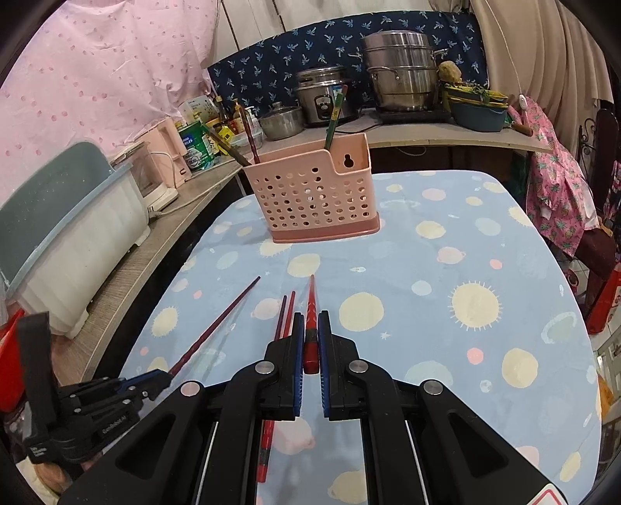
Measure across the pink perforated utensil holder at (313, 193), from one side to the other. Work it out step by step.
Actual size ≈ 16.1 cm
Edge pixels: (303, 143), (319, 240)
Size in pixels = √((319 − 303)² + (240 − 143)²) = 98 px
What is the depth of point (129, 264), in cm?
40.3
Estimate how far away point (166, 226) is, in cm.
48.2
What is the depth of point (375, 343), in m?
0.239
